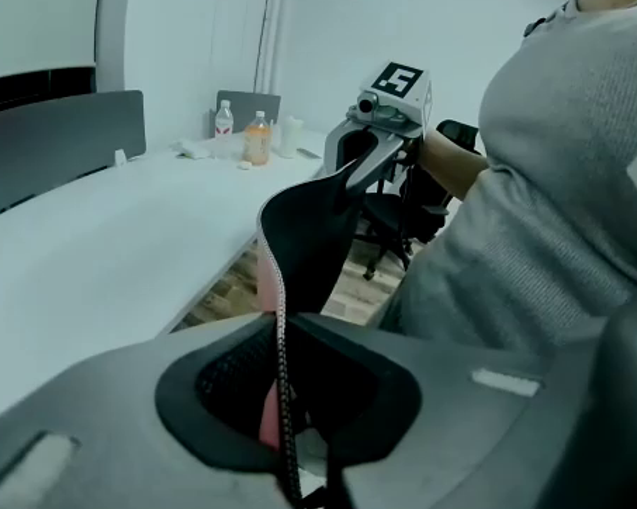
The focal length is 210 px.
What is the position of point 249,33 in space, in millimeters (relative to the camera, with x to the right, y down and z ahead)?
(-364, -1354, 822)

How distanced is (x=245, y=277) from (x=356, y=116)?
1157 mm

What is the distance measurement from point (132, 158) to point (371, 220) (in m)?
1.335

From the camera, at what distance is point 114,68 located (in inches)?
13.00

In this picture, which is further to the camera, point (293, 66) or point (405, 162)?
point (293, 66)

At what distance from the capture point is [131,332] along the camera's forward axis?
0.705 feet

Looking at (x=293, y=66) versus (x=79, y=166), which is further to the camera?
(x=293, y=66)

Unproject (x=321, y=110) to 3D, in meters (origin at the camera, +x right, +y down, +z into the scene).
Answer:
(0.064, -1.156, 1.485)

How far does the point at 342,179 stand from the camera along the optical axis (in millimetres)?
226

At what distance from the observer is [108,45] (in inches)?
10.75

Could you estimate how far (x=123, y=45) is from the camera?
284 millimetres

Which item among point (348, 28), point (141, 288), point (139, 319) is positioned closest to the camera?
point (139, 319)

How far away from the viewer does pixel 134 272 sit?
27.2 cm

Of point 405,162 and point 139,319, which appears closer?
point 139,319

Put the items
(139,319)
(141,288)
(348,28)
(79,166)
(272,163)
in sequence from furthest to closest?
(348,28) > (272,163) > (79,166) > (141,288) > (139,319)

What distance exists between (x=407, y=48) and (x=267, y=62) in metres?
1.063

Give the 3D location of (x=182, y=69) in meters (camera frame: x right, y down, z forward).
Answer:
(-0.555, -0.774, 0.561)

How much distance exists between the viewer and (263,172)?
699 mm

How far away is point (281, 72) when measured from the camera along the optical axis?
1274 mm

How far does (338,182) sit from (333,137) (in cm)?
9.9

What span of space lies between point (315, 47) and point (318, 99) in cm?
42.3

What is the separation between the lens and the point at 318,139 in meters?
1.324

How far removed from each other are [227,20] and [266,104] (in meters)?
0.610
